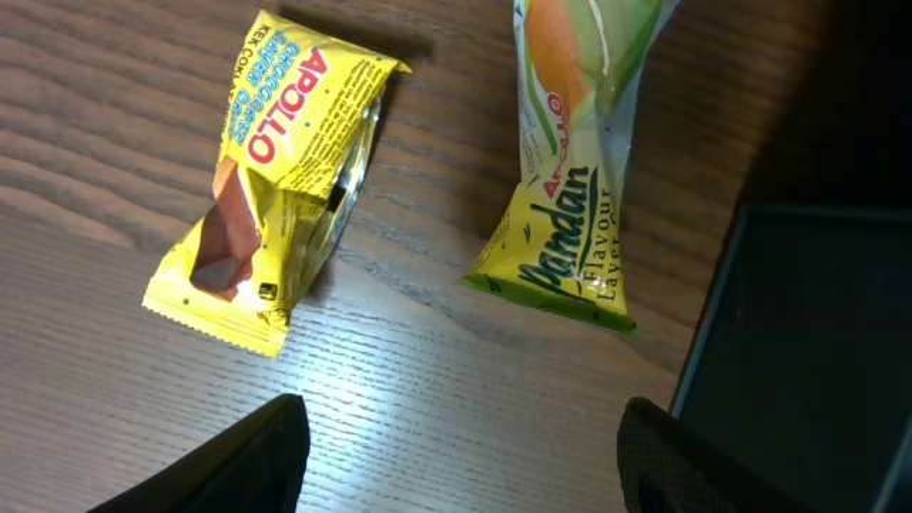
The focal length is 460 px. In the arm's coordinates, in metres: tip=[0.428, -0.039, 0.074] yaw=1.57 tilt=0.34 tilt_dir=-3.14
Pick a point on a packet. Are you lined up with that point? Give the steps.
Packet: pixel (235, 272)
Where the gripper would land: (457, 319)
Error right in the picture ≈ -0.071 m
Error up in the picture ≈ 0.022 m
Picture right, in the arm's axes = (cos(yaw), sin(yaw)) = (cos(1.57), sin(1.57)) = (0.001, 1.000)
Picture up, in the arm's axes = (-sin(yaw), cos(yaw)) = (-1.000, 0.001)
Move = error right × picture right + error up × picture up = -0.071 × (0.001, 1.000) + 0.022 × (-1.000, 0.001) = (-0.022, -0.071) m
New position = tip + move = (0.428, -0.039) + (-0.022, -0.071) = (0.406, -0.110) m
Distance to move = √((-0.022)² + (-0.071)²) = 0.074 m
Lined up (within 0.02 m)? 0.074 ≥ 0.02, so no
